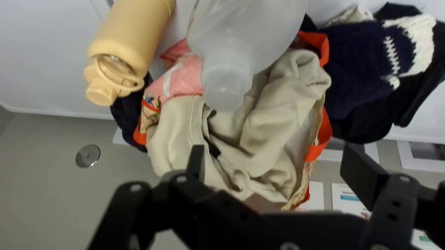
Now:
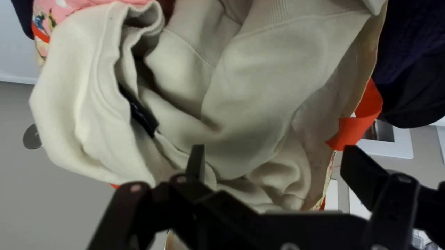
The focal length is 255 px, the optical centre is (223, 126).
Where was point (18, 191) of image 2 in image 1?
[76, 201]
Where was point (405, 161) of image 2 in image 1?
hidden
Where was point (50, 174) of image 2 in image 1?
[101, 186]
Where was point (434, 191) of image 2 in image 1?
on the gripper
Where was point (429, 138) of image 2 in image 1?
[391, 148]
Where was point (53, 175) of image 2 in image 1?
[103, 187]
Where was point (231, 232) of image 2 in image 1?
on the gripper
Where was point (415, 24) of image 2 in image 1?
[344, 95]
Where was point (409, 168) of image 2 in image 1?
hidden
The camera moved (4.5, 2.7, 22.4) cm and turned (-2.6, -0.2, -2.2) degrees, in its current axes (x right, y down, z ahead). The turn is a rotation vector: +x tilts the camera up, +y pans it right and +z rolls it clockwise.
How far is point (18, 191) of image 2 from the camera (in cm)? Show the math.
Same point in image 1: (76, 201)
Lens distortion: small
Corrected for the turn = (76, 201) rotated by (2.6, 0.2, 2.2) degrees = (76, 183)
Disparity in x = 76 - 18 = 58 px
Pixels from centre = 76 - 223 = -147 px
Depth = (focal length * move right - pixels from centre * move ahead) / disparity = (255 * 4.5 - (-147) * 22.4) / 58 = (1147.5 - (-3292.8)) / 58 = 4440.3 / 58 = 76.6 cm
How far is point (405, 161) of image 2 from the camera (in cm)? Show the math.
Same point in image 1: hidden, so can't triangulate
Estimated depth ≈ 66.5 cm
